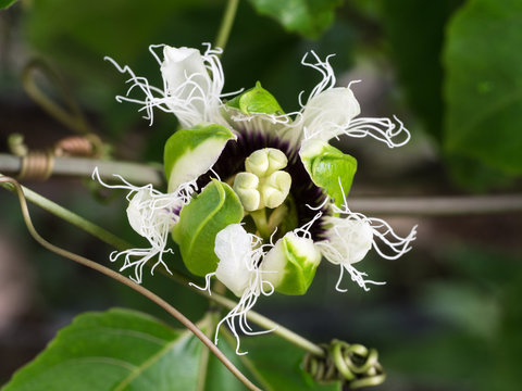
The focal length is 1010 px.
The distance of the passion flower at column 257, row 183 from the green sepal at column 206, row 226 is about 0.015 m.
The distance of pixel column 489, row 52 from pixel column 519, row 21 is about 0.010 m.
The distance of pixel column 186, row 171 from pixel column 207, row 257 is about 0.015 m.
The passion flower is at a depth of 0.174 m.
